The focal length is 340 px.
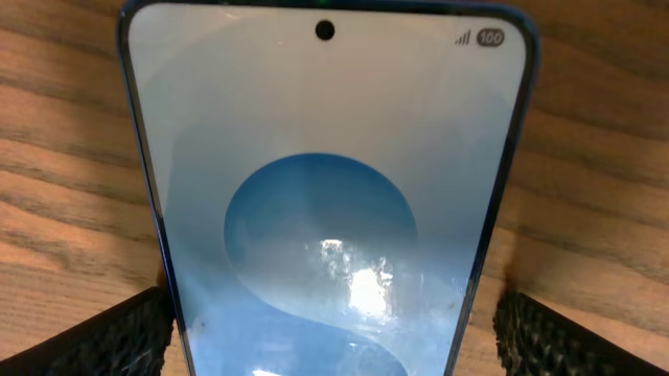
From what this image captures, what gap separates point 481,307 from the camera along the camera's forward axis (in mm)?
96

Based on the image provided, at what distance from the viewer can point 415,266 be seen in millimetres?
83

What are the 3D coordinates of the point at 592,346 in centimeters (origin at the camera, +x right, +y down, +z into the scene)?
(4.8, 3.0, 6.4)

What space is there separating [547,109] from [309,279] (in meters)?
0.066

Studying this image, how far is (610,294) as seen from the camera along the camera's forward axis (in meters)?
0.094

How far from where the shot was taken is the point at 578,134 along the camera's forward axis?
7.5 centimetres

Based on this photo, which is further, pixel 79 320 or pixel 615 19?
pixel 79 320

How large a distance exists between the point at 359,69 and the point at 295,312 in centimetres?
6.2

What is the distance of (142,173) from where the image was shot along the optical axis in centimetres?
8.0

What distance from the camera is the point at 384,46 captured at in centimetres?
6.3

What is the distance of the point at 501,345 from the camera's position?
0.094 metres

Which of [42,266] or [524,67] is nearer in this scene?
[524,67]

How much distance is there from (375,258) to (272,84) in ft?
0.150

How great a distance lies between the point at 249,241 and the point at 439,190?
0.045 meters

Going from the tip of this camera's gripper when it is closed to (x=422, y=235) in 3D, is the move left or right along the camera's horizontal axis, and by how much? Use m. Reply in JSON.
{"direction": "right", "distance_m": 0.021}

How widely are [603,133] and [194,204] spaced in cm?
9.3

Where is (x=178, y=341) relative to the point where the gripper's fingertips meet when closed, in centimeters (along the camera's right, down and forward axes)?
(-4.8, 1.3, 0.9)

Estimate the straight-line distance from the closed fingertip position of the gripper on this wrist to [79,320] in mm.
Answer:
76

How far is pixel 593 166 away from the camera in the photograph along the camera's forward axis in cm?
7.8

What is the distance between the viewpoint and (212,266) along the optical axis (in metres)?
0.084

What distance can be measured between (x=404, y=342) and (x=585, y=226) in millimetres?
56

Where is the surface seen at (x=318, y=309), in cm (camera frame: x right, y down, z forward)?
(-0.5, 3.1, 8.7)

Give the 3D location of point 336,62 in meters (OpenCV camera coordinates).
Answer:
(0.000, -0.024, 0.064)

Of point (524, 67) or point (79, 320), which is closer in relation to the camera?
point (524, 67)
